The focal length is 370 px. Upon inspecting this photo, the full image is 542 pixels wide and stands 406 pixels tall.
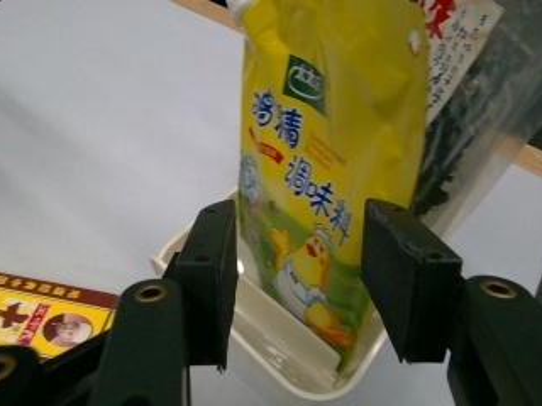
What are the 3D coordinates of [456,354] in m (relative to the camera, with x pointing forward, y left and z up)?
(0.070, -0.035, -0.029)

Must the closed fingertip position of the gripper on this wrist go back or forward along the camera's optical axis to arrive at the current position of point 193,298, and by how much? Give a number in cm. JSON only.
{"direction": "back", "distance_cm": 4.0}

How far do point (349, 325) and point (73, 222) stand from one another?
0.252 m

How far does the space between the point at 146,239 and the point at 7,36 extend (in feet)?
1.310

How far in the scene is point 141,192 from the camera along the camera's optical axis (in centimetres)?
34.3

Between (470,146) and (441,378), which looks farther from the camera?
(441,378)

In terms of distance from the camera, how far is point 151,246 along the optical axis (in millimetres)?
309

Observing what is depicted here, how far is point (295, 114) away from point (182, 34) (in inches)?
16.47

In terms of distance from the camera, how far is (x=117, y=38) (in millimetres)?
507

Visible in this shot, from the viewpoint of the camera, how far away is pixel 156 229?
1.047 ft

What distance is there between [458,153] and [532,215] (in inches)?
9.91

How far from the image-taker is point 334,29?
0.438 ft

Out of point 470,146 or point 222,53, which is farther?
point 222,53

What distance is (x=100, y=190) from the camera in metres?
0.341

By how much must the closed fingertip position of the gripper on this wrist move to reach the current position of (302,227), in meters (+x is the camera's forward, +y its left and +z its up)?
(0.081, -0.008, -0.006)

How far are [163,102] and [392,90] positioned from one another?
14.20 inches

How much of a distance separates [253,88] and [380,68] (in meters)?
0.107

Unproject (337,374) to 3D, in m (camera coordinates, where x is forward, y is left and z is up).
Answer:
(0.212, -0.039, -0.099)

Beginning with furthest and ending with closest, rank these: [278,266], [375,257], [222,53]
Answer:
[222,53], [278,266], [375,257]

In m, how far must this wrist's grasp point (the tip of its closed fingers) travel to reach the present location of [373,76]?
0.055

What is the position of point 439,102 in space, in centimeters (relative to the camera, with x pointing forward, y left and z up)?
(18.6, -8.5, 5.1)

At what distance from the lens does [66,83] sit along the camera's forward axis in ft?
1.434

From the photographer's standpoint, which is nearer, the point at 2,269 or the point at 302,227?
the point at 302,227

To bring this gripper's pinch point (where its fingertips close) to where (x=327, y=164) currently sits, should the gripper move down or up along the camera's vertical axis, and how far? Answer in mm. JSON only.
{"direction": "up", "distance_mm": 24}

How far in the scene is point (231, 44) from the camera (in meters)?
0.517

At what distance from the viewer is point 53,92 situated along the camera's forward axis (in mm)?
425

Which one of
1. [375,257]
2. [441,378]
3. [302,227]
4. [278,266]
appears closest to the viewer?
[375,257]
